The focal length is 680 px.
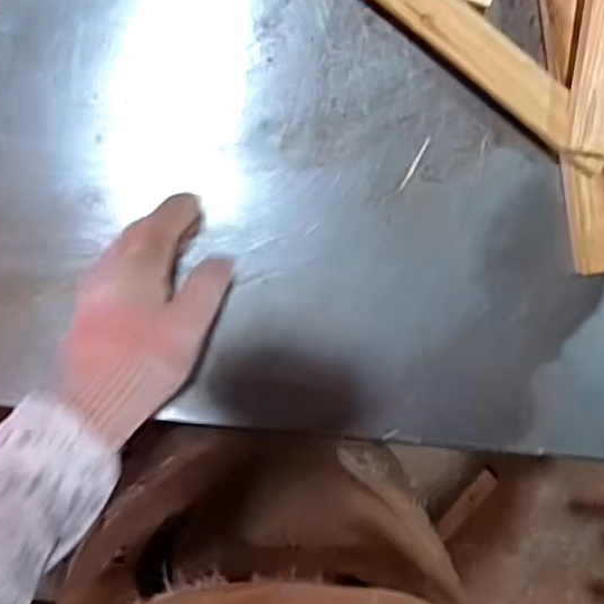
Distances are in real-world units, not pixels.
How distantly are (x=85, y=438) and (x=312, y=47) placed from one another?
1.057ft

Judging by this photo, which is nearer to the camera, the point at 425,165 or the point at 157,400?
the point at 157,400

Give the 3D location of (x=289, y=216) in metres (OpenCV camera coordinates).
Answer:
(-0.009, -0.073, 0.541)

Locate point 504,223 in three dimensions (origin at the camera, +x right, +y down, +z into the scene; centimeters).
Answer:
(16.9, -6.9, 55.6)

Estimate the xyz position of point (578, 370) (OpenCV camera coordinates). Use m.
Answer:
(0.234, 0.052, 0.579)

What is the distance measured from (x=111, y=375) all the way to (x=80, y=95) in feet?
0.73

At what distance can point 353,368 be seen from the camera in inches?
22.45

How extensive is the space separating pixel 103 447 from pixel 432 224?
0.30 meters

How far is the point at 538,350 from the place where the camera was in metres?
0.57

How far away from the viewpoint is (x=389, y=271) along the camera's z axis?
22.07 inches

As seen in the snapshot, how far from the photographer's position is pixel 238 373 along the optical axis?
0.56m

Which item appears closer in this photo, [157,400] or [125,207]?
[157,400]

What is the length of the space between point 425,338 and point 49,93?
1.164 feet

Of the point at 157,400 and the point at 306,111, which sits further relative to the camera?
the point at 306,111

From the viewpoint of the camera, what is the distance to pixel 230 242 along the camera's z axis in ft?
1.76

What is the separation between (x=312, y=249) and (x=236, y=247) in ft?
0.20

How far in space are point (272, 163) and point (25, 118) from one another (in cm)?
19.0

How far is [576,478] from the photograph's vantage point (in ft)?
4.34

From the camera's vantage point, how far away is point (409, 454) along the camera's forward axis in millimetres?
1292

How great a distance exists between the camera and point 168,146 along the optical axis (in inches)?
20.66

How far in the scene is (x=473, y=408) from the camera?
577 millimetres
